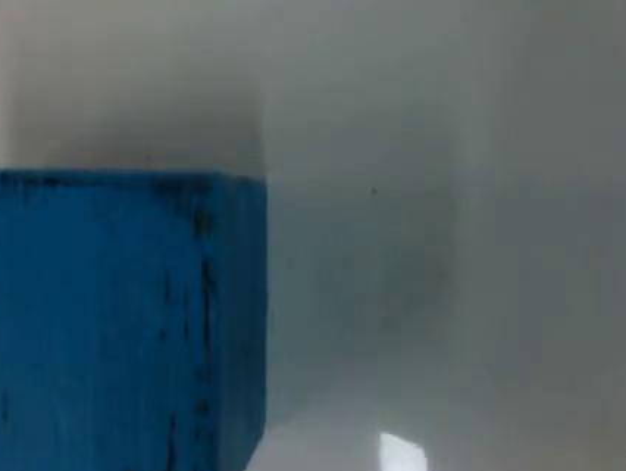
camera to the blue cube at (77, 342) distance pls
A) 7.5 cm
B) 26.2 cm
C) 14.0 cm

C

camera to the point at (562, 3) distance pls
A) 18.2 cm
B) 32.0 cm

A

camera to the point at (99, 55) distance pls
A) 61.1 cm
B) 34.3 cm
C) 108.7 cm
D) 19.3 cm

D

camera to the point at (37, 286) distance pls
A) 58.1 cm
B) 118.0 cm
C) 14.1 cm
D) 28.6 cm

C

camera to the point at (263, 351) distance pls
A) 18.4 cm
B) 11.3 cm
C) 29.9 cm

A

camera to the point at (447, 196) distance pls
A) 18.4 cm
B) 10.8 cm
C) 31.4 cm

A

